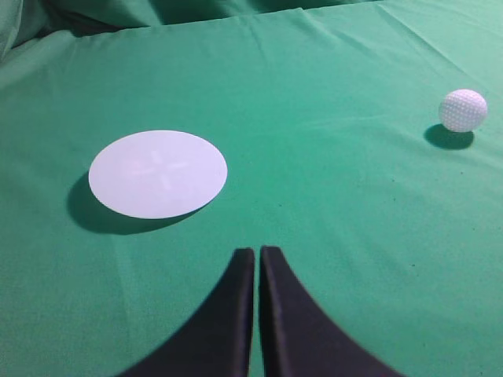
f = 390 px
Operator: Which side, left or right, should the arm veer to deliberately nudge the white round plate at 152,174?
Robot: Left.
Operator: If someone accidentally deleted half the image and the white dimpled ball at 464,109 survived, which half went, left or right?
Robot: Left.
